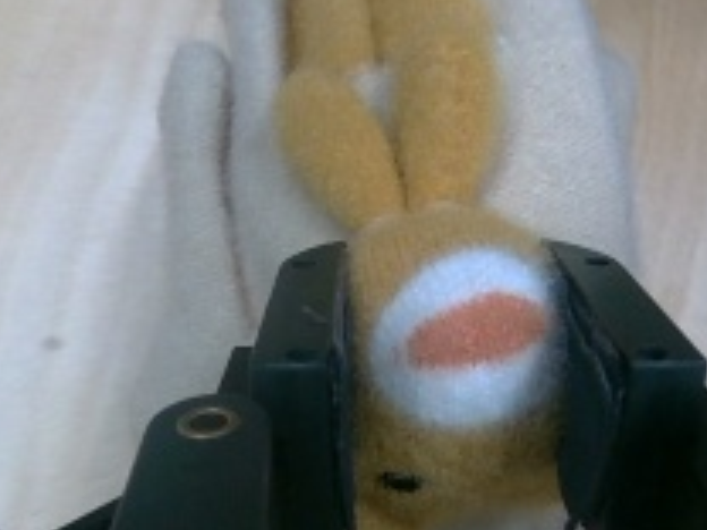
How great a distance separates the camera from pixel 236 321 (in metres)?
0.144

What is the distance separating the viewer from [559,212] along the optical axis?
0.367ft

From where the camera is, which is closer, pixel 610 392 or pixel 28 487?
pixel 610 392

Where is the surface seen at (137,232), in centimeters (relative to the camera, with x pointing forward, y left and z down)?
(19.9, 5.7, -0.8)

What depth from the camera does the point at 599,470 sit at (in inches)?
3.15

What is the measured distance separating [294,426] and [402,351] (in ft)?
0.068

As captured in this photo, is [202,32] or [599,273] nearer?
[599,273]

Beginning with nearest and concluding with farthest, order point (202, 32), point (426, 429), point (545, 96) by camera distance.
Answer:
1. point (426, 429)
2. point (545, 96)
3. point (202, 32)

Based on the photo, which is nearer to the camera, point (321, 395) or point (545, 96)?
point (321, 395)

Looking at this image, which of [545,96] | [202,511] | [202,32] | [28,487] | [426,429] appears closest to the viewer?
[202,511]

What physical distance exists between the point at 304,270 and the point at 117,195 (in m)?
0.121

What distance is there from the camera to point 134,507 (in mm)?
61

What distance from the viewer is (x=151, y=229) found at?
200 millimetres

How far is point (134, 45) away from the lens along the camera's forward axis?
0.218 m

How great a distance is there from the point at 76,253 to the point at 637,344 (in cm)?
15.7

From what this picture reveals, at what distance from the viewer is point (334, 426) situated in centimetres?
7.8

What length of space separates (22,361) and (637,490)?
6.21 inches

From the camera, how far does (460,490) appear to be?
93 mm

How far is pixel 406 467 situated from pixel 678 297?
13.0 centimetres

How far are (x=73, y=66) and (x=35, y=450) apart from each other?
0.349ft

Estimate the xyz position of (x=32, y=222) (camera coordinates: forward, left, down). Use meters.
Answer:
(0.200, 0.084, -0.011)

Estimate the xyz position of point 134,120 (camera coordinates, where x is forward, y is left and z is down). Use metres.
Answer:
(0.210, 0.060, -0.039)

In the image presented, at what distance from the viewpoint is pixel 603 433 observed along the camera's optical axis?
8.0cm
